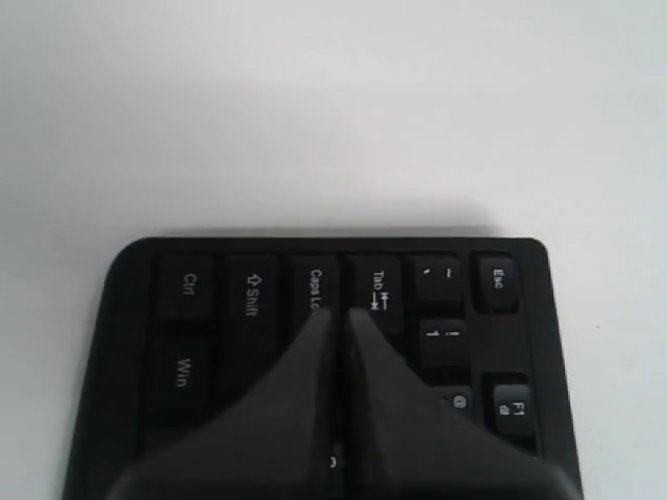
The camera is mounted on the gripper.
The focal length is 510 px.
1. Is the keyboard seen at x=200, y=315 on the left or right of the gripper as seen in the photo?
left
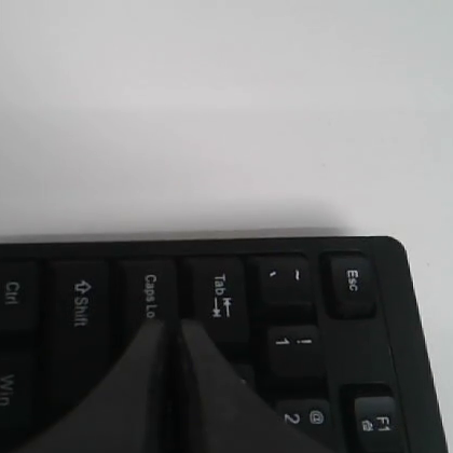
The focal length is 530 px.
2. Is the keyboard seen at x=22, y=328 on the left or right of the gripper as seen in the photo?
left
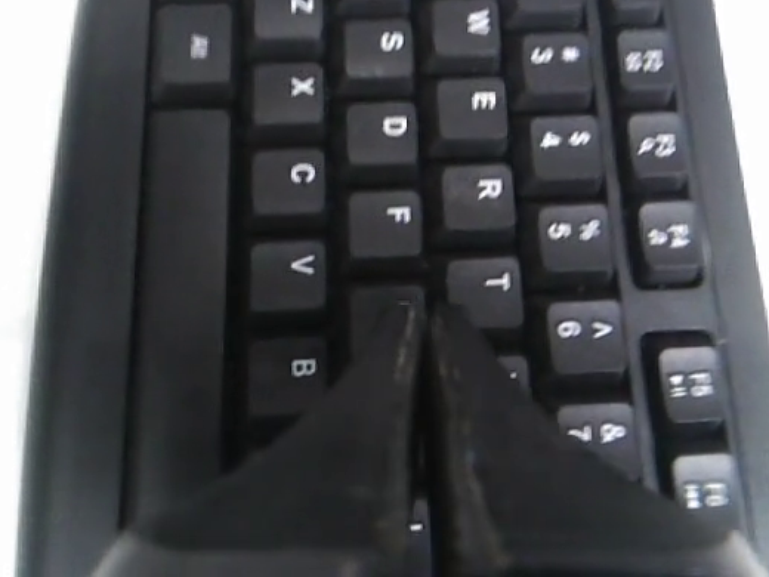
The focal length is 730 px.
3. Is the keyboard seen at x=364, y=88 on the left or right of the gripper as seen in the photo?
left
